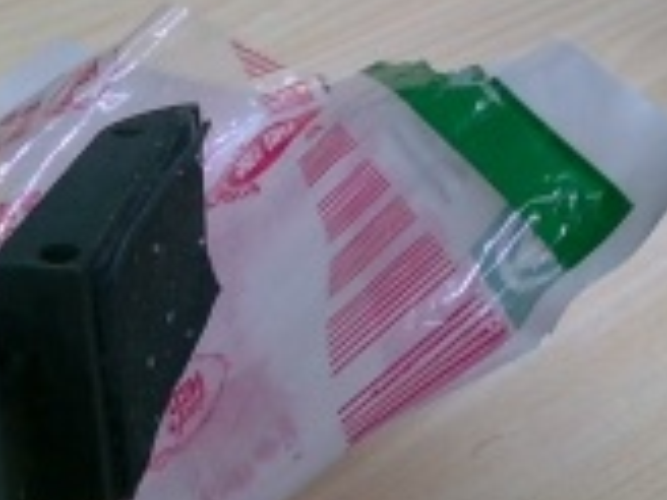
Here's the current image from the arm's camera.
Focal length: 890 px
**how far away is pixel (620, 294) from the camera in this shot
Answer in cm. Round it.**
The camera is 23 cm from pixel (620, 294).

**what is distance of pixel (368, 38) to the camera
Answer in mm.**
That's 299 mm.

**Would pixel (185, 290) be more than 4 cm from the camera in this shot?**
Yes.

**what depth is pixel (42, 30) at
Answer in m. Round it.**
Roughly 0.31 m from the viewpoint.

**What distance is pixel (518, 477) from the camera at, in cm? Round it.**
I'd say 20 cm.

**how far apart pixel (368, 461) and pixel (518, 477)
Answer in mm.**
approx 35 mm

